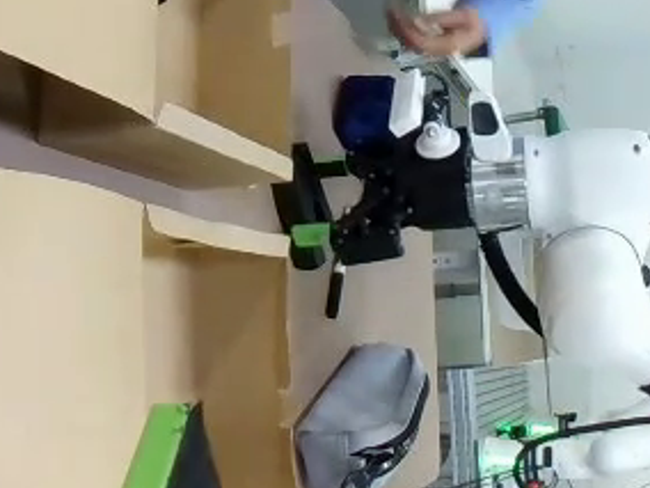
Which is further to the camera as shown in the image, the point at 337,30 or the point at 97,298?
the point at 337,30

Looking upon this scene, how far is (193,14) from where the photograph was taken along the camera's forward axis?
641 mm

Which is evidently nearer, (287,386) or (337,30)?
(287,386)

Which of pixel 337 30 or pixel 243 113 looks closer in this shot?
pixel 243 113

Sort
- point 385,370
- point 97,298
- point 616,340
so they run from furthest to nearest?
point 385,370
point 616,340
point 97,298

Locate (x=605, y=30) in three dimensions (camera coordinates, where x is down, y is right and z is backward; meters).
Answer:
(-1.037, 1.362, -3.802)

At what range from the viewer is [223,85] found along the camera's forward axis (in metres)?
0.641

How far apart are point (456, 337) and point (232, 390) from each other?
1591 millimetres

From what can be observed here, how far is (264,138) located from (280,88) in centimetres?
4.1

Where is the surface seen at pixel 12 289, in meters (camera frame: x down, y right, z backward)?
(0.020, -0.133, -0.338)

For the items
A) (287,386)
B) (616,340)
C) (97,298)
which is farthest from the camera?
(616,340)

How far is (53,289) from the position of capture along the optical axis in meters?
0.361

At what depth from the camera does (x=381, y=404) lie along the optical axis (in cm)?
81.7

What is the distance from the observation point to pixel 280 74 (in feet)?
2.066

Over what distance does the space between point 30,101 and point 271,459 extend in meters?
0.300

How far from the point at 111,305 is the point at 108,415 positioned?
0.053 m

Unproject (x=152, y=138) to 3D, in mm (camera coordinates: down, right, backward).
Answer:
(-60, -100, -470)

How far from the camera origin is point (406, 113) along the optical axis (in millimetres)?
705

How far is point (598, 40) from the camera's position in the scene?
3897 mm

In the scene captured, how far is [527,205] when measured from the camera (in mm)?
727

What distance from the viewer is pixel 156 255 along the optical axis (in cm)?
57.4

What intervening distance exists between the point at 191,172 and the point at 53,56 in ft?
0.721

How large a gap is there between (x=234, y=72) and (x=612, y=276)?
0.369 metres
